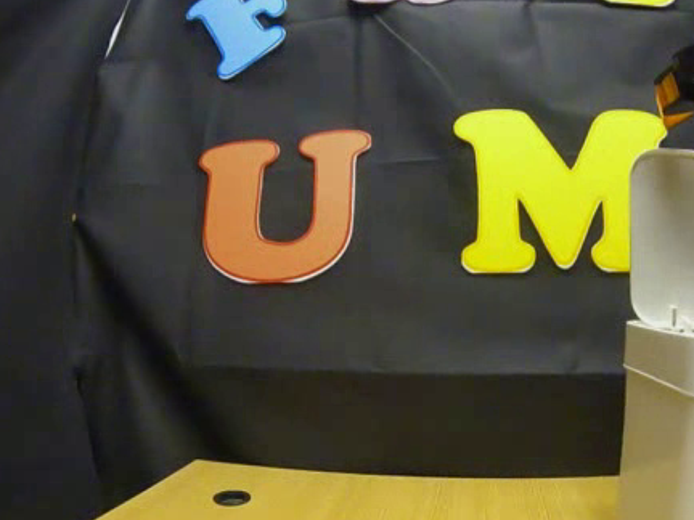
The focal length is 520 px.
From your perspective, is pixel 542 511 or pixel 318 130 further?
pixel 318 130

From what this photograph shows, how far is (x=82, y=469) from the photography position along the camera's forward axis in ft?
2.566

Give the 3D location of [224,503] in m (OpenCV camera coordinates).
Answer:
(-0.166, 0.354, 0.586)

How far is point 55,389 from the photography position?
30.49 inches

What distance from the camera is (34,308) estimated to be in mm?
764

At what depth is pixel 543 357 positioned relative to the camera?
677 millimetres

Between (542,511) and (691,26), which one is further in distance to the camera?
(691,26)

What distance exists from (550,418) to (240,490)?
461 mm

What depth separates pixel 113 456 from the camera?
807mm

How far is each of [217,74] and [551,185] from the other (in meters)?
0.633

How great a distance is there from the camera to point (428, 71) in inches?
32.44

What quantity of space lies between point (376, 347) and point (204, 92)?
2.019ft

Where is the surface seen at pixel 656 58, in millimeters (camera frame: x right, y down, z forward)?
(533, -443, 735)

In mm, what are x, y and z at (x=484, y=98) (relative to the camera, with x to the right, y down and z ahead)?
(219, -311, 792)

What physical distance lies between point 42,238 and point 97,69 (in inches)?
17.04

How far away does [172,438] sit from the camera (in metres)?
0.797

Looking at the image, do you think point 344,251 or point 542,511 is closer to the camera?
point 542,511

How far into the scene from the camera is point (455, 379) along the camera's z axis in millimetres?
696

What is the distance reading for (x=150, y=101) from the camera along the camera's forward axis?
2.945ft

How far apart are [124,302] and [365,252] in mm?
422

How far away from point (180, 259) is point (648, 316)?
2.261 ft
